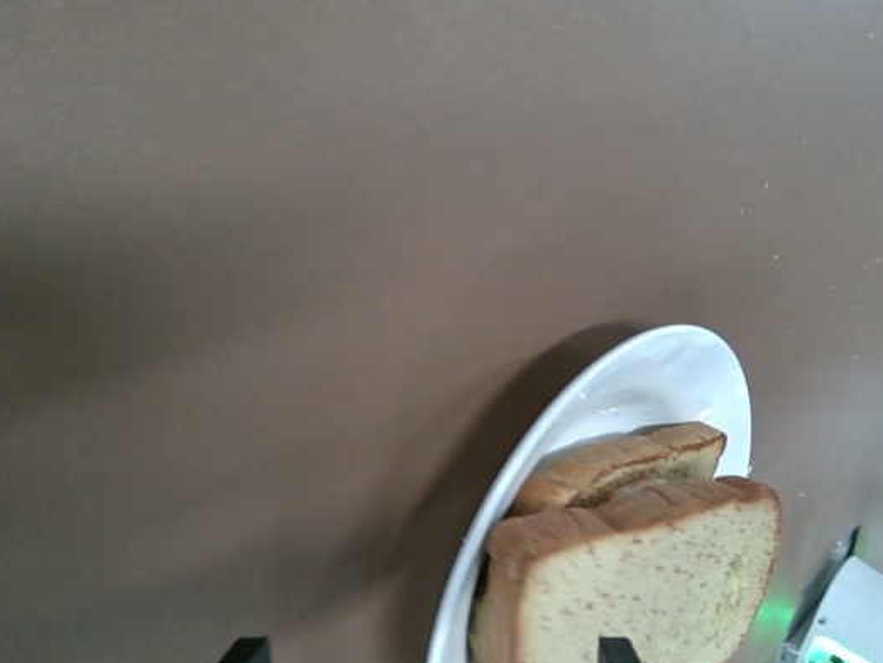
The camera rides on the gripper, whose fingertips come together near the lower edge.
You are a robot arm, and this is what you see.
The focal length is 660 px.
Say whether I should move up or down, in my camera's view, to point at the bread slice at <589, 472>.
up
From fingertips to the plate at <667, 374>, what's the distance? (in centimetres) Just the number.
16.9
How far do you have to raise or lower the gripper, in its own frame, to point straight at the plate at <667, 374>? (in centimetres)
up: 6.8
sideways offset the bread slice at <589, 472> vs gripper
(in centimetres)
right: 5.4
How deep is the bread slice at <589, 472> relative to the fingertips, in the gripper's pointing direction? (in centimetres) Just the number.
9.3
